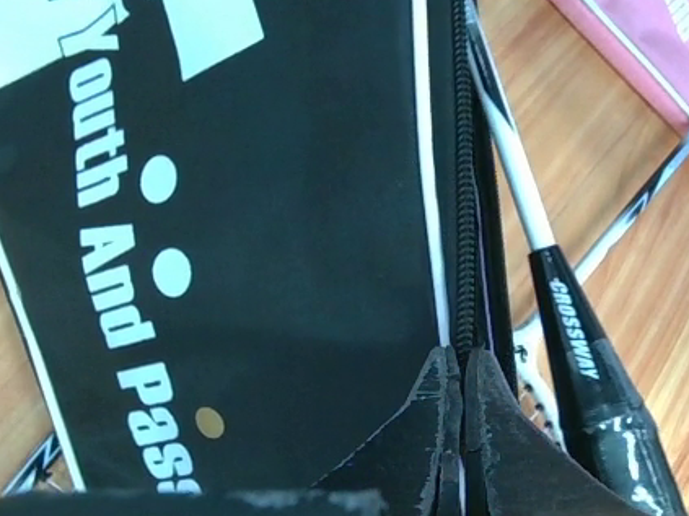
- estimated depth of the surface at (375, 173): 161mm.
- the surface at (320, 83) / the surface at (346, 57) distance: 9mm.
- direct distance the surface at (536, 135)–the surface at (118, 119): 179mm.
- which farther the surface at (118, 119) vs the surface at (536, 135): The surface at (536, 135).
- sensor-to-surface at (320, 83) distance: 167mm.
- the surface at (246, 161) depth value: 181mm.
